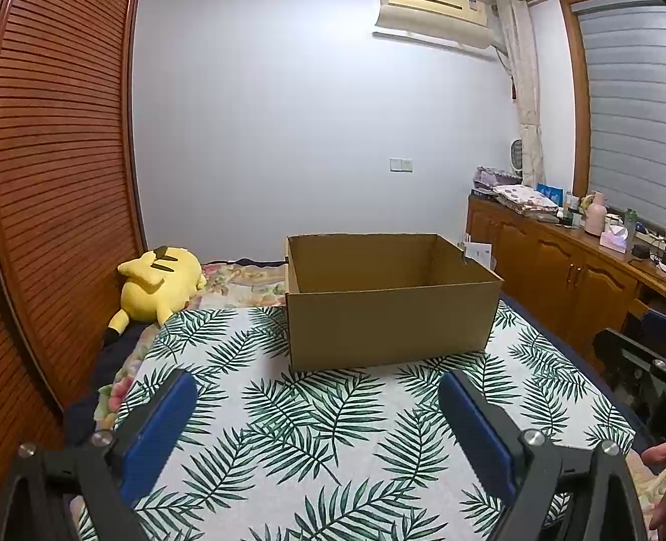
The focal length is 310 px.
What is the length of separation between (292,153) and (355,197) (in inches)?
21.12

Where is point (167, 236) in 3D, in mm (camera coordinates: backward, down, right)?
(-2021, -262, -1201)

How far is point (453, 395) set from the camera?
0.103 metres

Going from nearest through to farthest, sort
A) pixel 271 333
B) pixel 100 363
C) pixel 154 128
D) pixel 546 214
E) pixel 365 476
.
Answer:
1. pixel 365 476
2. pixel 271 333
3. pixel 100 363
4. pixel 546 214
5. pixel 154 128

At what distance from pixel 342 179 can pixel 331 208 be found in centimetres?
22.1

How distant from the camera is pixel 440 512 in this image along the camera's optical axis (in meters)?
0.211

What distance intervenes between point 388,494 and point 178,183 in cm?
216.4

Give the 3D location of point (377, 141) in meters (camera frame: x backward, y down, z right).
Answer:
(-2.018, -0.895, 0.317)

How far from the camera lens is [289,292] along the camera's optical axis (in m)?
0.364

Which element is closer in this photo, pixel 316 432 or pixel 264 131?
pixel 316 432

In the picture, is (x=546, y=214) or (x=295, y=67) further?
(x=295, y=67)

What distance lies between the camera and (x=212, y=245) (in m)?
2.109

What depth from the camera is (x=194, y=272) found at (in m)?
1.129

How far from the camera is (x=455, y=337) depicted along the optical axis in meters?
0.425

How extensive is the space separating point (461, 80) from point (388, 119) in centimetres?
72.3

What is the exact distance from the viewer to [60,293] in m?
0.569

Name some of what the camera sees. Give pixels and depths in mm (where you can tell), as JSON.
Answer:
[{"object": "leaf-print cloth", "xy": [321, 455], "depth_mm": 282}, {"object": "open brown cardboard box", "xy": [392, 317], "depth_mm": 389}, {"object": "slatted wooden wardrobe", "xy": [44, 176]}, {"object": "yellow plush toy", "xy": [158, 280], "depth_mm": 904}, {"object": "wooden cabinet counter", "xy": [573, 263], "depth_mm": 1239}]

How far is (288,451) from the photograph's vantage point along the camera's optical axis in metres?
0.285
